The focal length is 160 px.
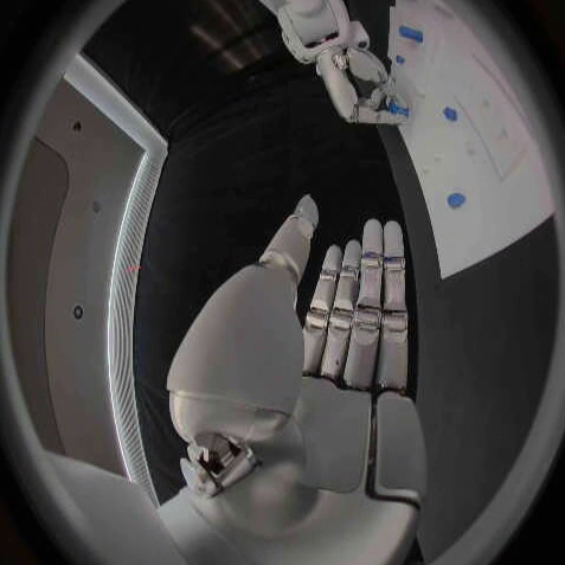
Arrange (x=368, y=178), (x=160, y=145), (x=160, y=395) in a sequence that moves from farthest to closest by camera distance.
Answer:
(x=160, y=145) > (x=160, y=395) > (x=368, y=178)

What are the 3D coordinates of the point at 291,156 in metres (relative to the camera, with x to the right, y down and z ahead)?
(0.045, -0.502, 0.706)

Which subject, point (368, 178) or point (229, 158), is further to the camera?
point (229, 158)

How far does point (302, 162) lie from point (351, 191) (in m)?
0.260

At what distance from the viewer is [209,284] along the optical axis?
0.766 metres

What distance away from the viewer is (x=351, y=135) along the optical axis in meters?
0.620

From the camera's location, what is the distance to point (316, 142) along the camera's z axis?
673mm

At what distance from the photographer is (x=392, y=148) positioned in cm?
31.3

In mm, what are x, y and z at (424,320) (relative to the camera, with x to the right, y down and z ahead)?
(280, 60, 238)

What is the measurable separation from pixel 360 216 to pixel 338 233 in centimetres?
11.1

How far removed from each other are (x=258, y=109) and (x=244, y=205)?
0.625 m

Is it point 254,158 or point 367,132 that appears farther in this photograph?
point 254,158

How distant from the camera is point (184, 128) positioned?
1.065 m

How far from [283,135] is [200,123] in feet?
2.972

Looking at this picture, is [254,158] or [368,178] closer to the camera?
[368,178]

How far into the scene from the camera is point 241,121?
865mm

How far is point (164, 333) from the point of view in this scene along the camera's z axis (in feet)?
2.690

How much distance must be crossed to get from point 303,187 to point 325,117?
400 mm

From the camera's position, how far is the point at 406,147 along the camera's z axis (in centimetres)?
23.7

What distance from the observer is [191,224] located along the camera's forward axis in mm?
865

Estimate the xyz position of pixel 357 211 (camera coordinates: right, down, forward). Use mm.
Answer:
(300, -230, 580)

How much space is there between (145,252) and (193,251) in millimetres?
617

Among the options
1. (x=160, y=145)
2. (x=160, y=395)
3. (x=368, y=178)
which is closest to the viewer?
(x=368, y=178)
